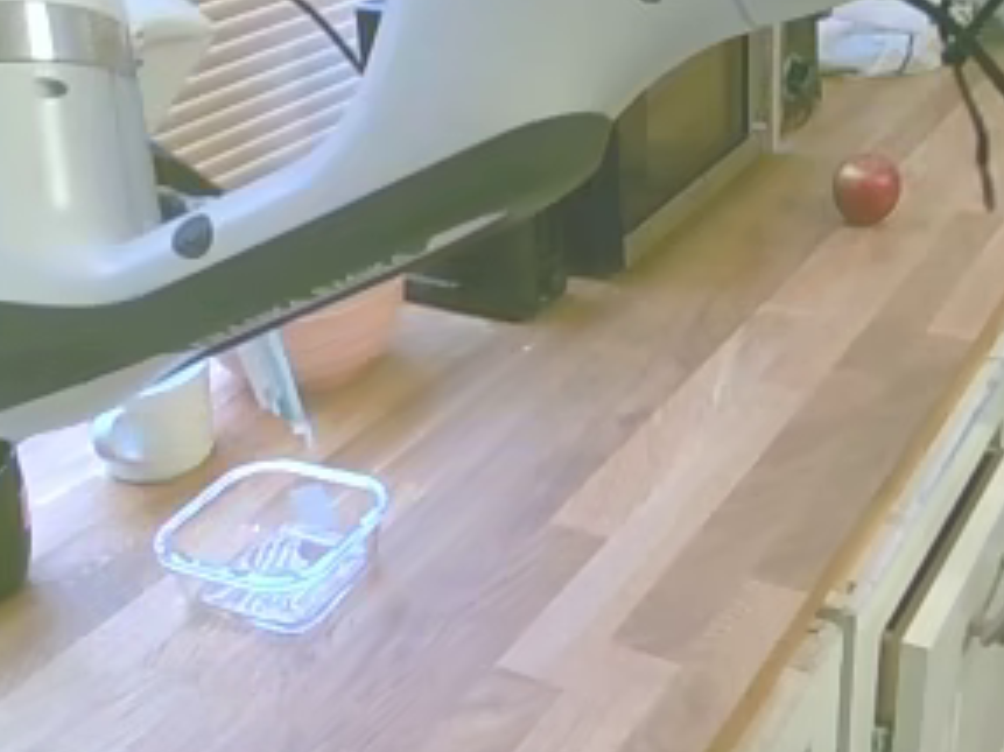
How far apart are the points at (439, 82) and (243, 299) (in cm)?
9.4
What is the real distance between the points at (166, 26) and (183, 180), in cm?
14.0
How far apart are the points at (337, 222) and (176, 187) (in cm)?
36.9
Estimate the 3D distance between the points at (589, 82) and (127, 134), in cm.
17.6
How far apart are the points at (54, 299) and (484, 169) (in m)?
0.15
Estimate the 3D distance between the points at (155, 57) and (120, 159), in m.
0.19
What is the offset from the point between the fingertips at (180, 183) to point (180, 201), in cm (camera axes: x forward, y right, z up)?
-1.2, 0.3, -1.1
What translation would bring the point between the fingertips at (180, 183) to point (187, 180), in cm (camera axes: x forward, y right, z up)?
-2.2, 0.9, -0.1
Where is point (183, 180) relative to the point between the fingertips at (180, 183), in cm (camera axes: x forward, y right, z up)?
-2.5, 0.8, -0.1
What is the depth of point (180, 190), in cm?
74.4
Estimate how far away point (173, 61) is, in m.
0.64
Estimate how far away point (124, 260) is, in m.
0.43
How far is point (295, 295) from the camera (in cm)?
41.9
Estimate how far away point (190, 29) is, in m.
0.64
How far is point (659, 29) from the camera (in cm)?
36.9
